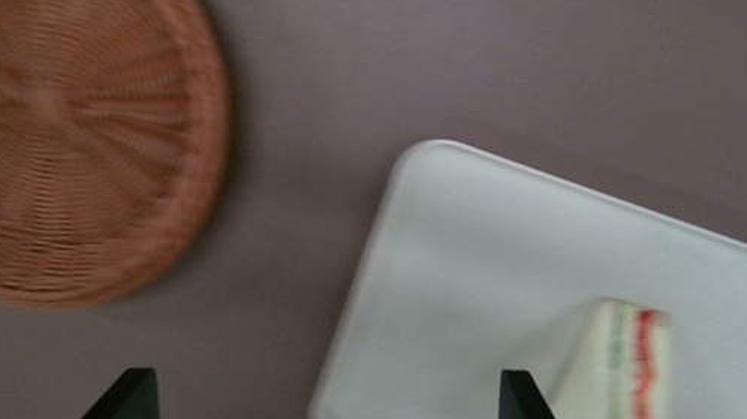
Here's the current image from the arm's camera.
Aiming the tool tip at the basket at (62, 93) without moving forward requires 22.4 cm left and 7.9 cm up.
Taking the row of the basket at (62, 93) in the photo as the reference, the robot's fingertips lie below it.
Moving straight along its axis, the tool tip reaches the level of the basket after 29.1 cm.
